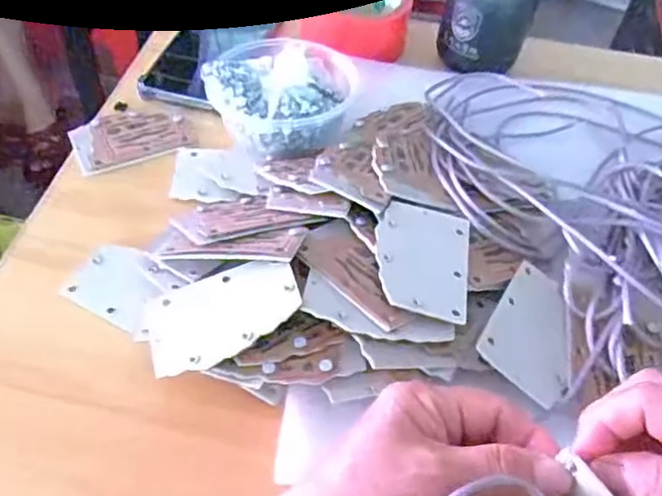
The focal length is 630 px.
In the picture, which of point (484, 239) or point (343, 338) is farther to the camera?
point (484, 239)

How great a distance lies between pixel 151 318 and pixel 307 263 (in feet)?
0.307

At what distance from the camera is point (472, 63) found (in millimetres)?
545

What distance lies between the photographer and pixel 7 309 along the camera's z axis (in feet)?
1.253

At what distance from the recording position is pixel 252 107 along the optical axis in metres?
0.443

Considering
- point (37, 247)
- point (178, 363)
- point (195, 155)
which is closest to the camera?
point (178, 363)

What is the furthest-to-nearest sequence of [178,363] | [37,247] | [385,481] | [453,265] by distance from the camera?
[37,247] > [453,265] > [178,363] > [385,481]

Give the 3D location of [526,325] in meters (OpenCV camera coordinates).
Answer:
(0.113, 0.045, 0.366)

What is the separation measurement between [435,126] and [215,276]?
0.695 ft

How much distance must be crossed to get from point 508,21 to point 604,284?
257 millimetres

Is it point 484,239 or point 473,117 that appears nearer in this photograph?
point 484,239

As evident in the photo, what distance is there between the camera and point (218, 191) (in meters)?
0.436

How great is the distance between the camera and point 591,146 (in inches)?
19.18

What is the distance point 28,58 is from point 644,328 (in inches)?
52.20

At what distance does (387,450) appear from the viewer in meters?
0.253

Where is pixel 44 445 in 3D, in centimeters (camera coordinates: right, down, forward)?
(-17.9, 12.4, 38.8)

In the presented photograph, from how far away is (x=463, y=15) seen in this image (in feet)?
1.737

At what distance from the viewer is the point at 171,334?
1.113 ft

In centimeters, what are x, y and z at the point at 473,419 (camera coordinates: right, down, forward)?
(6.2, 7.5, 27.5)

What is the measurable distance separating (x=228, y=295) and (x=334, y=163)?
0.120m

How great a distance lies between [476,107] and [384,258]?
0.218 m

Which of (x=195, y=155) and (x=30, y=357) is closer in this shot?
(x=30, y=357)

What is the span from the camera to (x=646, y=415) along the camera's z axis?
24.7 centimetres
